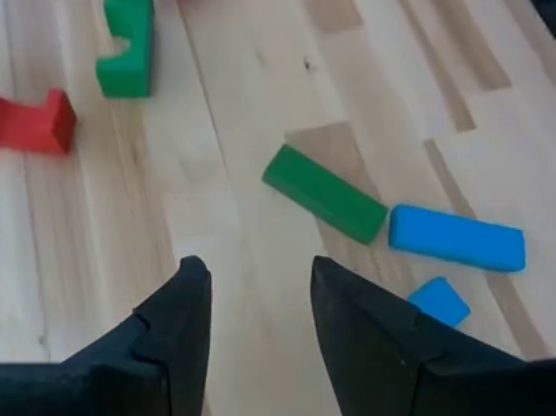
If the green block at pixel x=353, y=213 drifted to the left in the image and the blue block at pixel x=449, y=237 didn't move, would the two get closer horizontally?
Answer: no
Which direction, left or right in the image, do you nudge the blue block at pixel x=449, y=237 to move it nearer the green block at pixel x=353, y=213?
Answer: left
